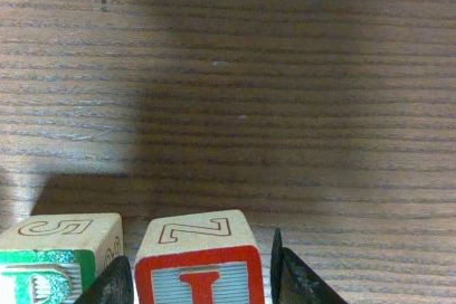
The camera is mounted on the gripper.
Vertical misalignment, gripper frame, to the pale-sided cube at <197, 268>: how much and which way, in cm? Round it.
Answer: 1 cm up
